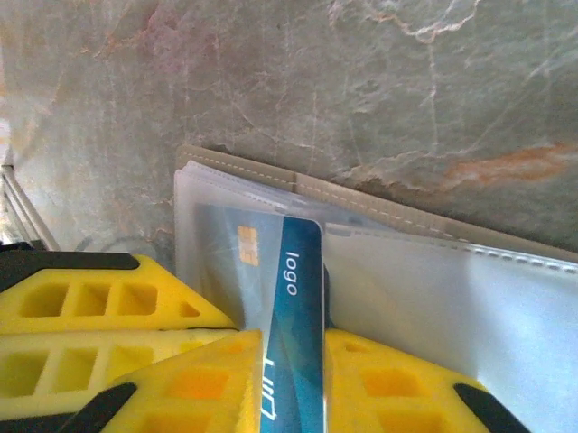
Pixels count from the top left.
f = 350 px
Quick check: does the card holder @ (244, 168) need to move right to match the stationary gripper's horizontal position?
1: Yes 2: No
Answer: 1
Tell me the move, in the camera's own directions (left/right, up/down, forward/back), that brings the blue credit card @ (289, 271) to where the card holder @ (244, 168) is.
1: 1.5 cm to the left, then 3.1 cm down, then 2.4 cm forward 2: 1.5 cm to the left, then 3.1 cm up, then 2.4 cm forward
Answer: 2
